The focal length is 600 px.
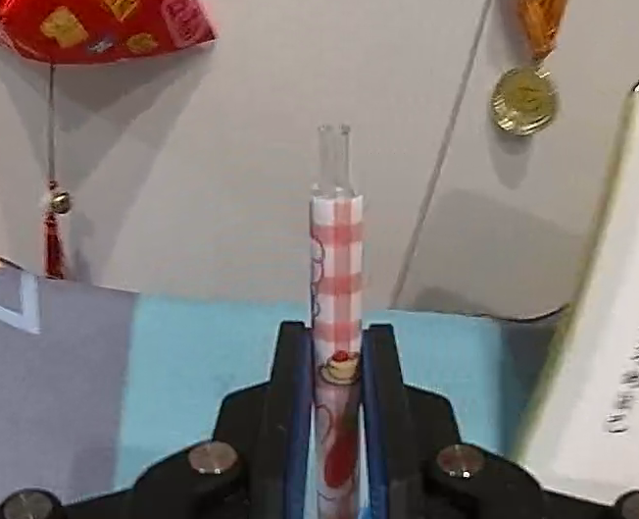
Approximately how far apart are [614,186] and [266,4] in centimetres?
32.7

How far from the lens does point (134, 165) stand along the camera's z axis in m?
0.557

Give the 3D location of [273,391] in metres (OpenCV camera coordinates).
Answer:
(-0.008, 0.023, 0.101)

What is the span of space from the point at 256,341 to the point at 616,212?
22.4 centimetres

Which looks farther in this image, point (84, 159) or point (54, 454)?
point (84, 159)

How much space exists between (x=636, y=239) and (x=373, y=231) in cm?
35.9

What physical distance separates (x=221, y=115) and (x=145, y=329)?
245mm

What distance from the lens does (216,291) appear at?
0.658 meters

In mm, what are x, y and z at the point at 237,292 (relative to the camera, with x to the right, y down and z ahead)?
(-90, 37, 660)

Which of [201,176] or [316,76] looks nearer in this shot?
[316,76]

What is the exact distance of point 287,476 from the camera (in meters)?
0.084

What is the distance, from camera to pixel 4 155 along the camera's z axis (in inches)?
21.32

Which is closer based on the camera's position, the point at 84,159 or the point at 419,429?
the point at 419,429

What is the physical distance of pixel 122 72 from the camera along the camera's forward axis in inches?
19.67

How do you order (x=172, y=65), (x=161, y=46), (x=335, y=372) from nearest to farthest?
1. (x=335, y=372)
2. (x=161, y=46)
3. (x=172, y=65)

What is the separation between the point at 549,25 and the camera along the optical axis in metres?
0.479

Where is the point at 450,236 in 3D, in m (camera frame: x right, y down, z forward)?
(0.139, -0.023, 0.630)

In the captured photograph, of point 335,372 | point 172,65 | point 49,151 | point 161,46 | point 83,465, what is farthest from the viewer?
point 49,151

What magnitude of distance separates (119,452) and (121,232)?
357 mm

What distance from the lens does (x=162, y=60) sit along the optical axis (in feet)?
1.623

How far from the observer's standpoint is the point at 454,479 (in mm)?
81

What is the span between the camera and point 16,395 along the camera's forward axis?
29.5 centimetres

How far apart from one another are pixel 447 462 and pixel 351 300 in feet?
0.142
